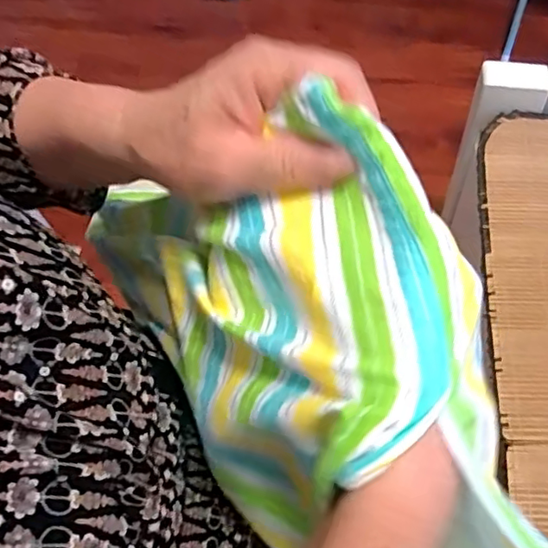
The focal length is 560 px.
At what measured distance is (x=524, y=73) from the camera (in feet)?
2.512

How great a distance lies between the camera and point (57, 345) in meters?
0.294

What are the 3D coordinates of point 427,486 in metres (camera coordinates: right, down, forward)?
(0.057, 0.077, 0.193)

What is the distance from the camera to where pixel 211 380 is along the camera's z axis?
300mm

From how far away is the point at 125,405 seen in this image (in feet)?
1.038

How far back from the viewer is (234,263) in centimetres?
28.6

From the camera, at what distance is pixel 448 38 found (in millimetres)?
1613

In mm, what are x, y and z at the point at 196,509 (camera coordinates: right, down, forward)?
(-45, 157, 388)

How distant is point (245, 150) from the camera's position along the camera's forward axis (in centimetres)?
26.1

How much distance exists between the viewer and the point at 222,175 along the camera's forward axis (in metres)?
0.263

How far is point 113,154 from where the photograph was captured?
30.6cm

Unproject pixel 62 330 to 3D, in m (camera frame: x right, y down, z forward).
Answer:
(-0.091, 0.028, 0.289)
